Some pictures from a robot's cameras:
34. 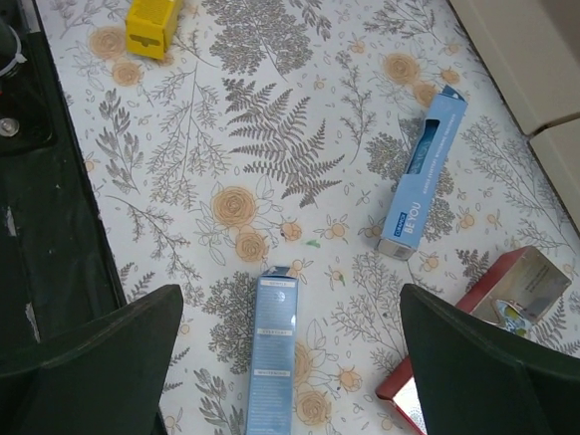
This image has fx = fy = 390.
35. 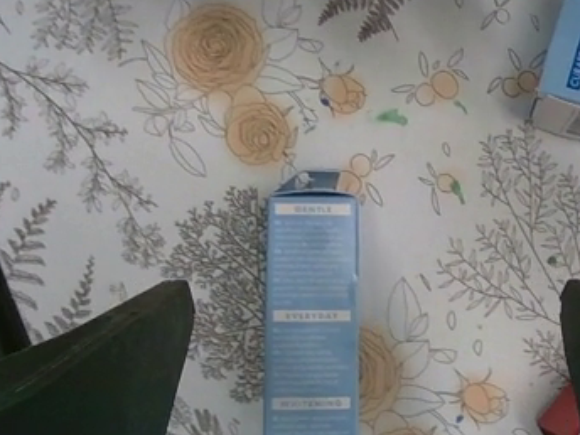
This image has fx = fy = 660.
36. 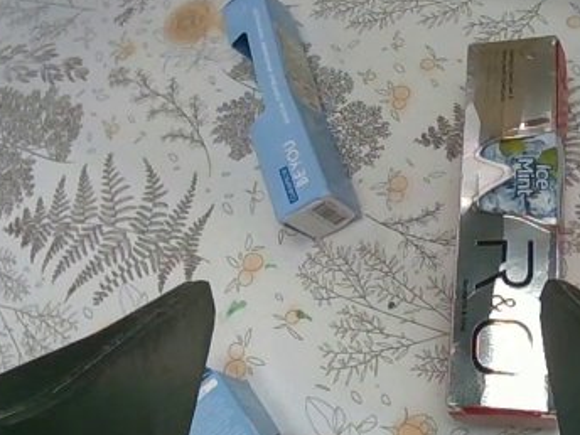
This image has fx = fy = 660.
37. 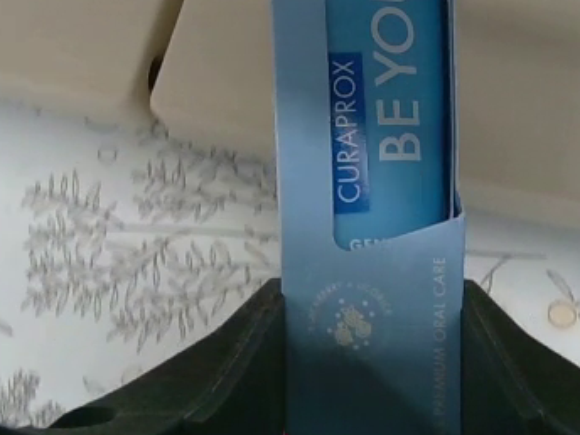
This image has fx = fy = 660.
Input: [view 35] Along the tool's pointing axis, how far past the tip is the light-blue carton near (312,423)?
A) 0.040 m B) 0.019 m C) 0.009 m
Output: C
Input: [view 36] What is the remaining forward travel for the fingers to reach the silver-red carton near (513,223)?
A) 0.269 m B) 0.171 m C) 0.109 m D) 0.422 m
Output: C
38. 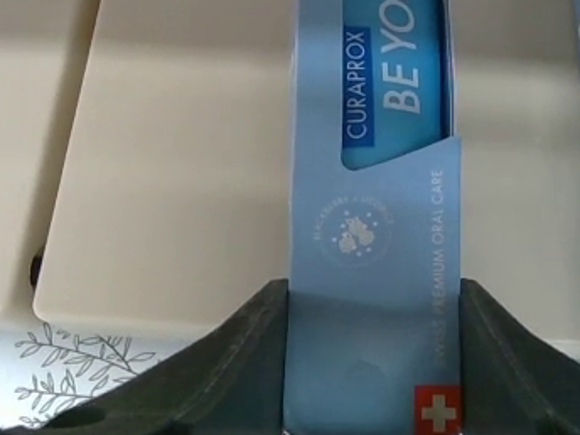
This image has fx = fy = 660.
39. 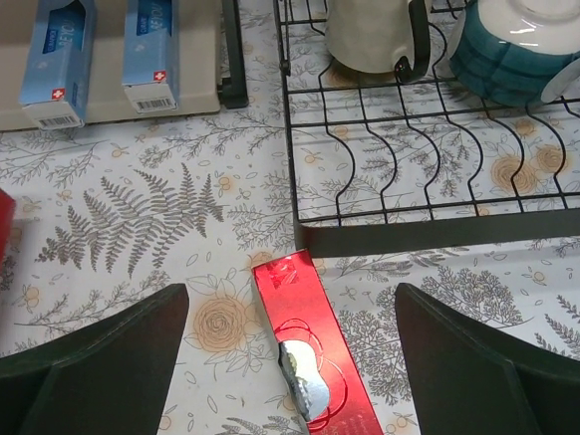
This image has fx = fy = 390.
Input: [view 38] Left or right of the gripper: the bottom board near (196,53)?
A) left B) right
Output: A
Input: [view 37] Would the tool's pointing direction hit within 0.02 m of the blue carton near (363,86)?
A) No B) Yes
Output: A
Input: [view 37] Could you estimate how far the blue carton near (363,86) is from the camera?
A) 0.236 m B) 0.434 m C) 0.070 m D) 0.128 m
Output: D
